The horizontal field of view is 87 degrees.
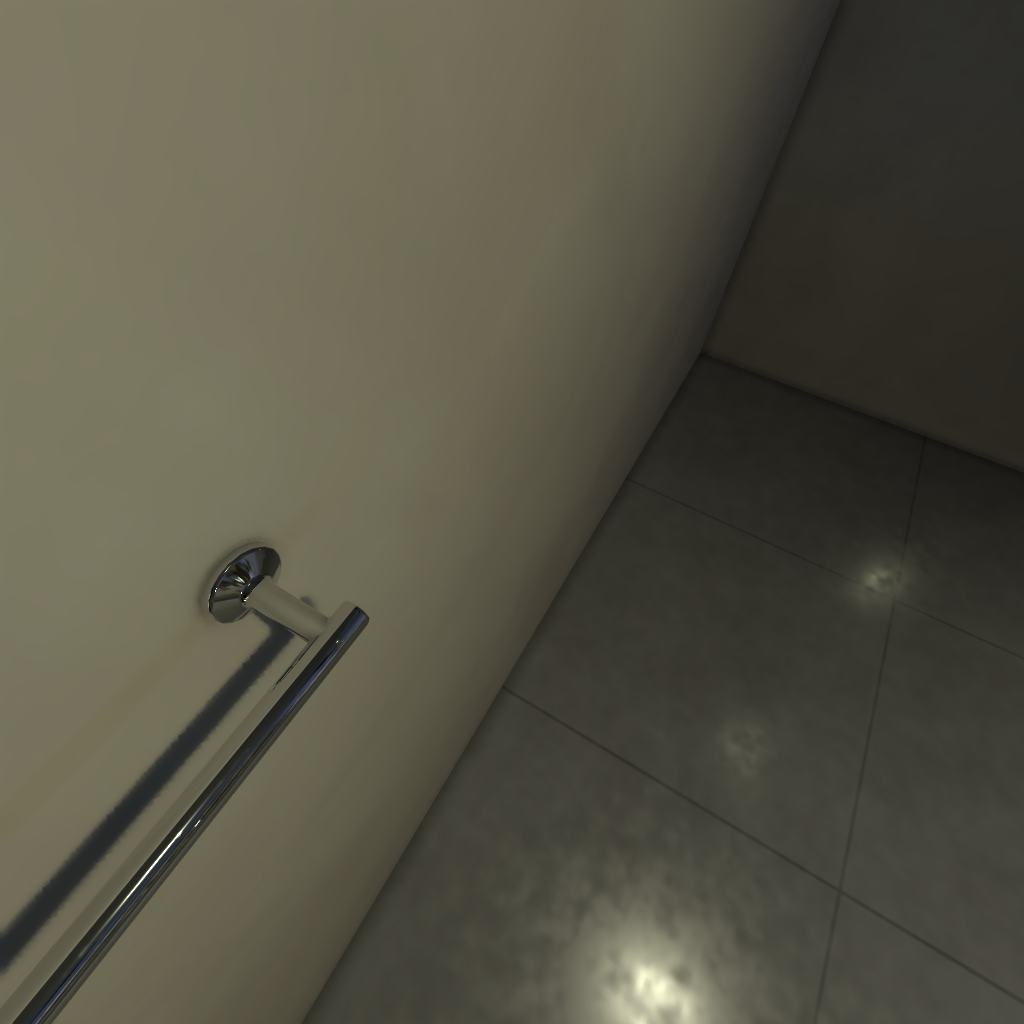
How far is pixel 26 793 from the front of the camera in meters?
0.233

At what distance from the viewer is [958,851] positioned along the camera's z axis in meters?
1.203

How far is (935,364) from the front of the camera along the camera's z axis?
1746mm

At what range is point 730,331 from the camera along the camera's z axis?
202.4 centimetres

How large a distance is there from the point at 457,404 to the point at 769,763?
50.85 inches

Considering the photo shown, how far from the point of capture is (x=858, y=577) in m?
1.592

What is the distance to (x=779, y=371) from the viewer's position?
2037 millimetres

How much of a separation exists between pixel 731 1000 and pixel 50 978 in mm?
1308

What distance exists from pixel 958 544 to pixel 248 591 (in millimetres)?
2068

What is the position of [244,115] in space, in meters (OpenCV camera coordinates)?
(-0.094, -0.139, 0.188)

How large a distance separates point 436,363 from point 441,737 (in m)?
0.800

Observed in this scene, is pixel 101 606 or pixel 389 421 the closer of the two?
pixel 101 606

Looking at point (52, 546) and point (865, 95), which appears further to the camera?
point (865, 95)

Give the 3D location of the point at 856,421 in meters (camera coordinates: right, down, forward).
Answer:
(1.262, -0.332, 1.960)

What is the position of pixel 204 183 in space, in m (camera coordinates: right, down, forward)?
(-0.107, -0.114, 0.186)

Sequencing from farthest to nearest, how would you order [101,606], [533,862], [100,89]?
[533,862]
[101,606]
[100,89]

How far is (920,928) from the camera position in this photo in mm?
1122

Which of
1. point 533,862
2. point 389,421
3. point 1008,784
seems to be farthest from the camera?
point 1008,784

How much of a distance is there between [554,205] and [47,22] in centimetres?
35.4

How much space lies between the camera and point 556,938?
43.09 inches

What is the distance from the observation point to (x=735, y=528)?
1.677 metres

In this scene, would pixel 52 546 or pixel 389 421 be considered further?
pixel 389 421

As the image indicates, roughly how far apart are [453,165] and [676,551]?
57.53 inches
